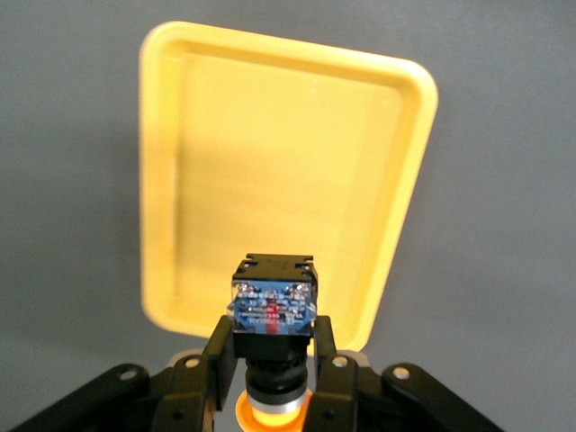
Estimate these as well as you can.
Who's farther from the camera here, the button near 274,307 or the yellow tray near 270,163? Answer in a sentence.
Comparing how far the button near 274,307 and the yellow tray near 270,163 are from the camera, the farther is the yellow tray.

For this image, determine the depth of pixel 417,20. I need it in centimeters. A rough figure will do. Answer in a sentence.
From where the picture was taken, pixel 417,20 is about 31 cm away.

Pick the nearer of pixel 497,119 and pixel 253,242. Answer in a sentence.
For pixel 497,119 versus pixel 253,242, closer to the camera is pixel 497,119.

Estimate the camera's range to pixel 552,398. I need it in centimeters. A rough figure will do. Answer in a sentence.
From the look of it, pixel 552,398 is 45 cm from the camera.

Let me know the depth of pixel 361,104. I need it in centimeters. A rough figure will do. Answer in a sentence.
From the viewpoint of this photo, pixel 361,104 is 34 cm away.

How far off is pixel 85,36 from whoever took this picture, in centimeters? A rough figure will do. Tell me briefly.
The z-distance from the camera to pixel 85,36 is 33 cm.

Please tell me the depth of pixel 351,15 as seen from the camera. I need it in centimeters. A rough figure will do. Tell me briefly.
Pixel 351,15 sits 31 cm from the camera.

